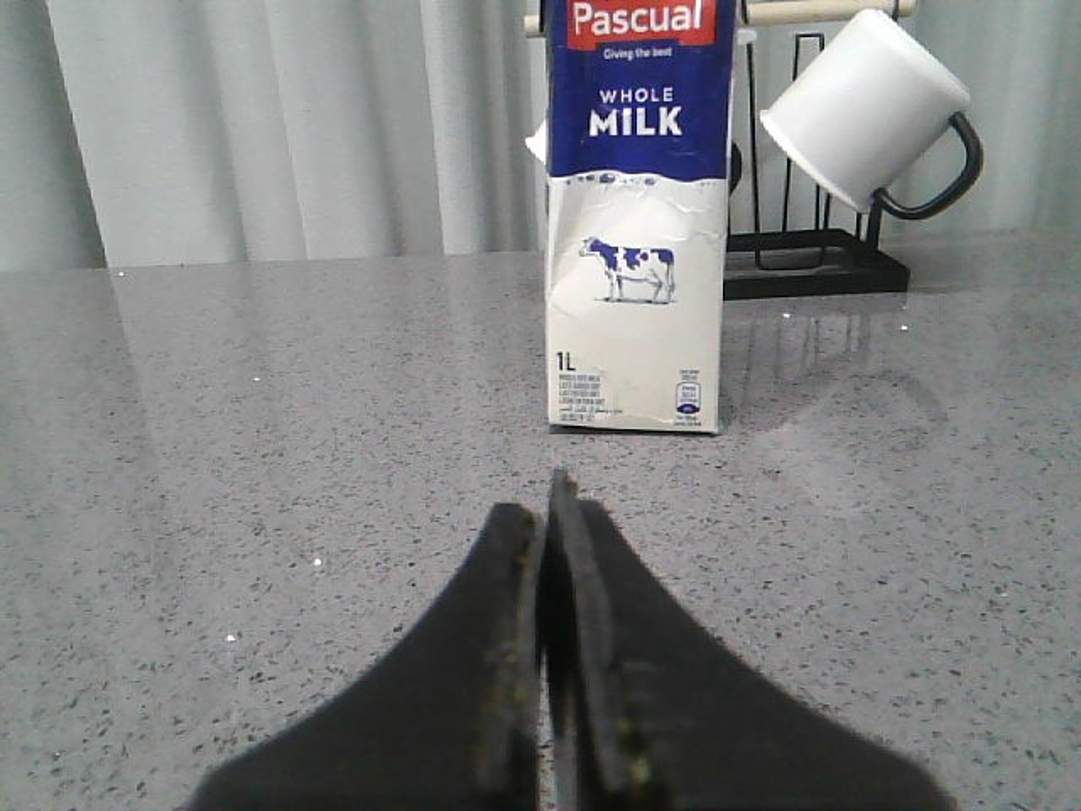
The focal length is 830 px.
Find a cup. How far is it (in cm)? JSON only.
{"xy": [875, 100], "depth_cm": 47.6}
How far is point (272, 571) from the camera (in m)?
0.286
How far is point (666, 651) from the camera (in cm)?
7.4
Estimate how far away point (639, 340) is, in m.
0.348
